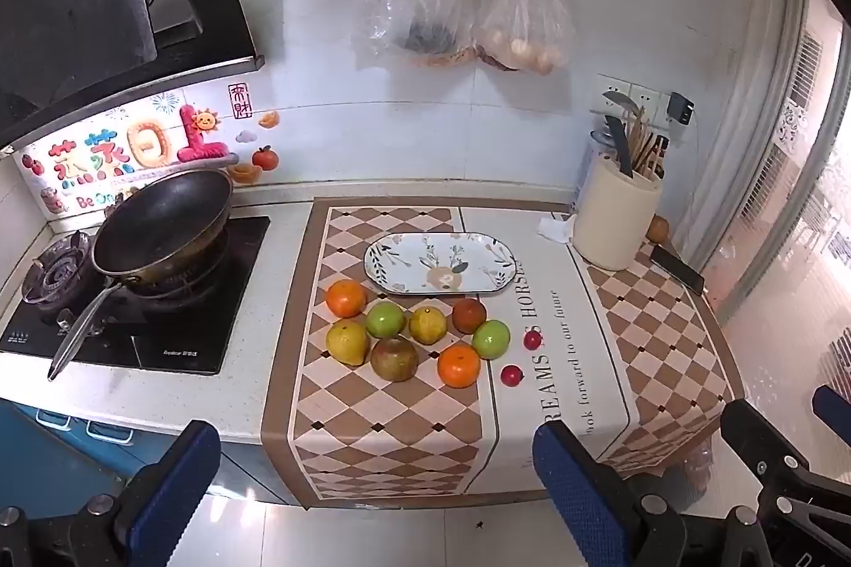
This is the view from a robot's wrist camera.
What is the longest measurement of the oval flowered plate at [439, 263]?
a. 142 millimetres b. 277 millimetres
b
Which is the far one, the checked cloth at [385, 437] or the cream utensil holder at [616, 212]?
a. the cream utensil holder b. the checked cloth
a
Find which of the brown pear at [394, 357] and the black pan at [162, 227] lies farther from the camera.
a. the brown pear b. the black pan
b
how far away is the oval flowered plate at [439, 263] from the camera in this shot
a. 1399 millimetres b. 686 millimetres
b
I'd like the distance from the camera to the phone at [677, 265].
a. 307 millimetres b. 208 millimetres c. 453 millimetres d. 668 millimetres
d
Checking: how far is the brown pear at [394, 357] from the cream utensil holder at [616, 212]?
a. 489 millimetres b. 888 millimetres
a
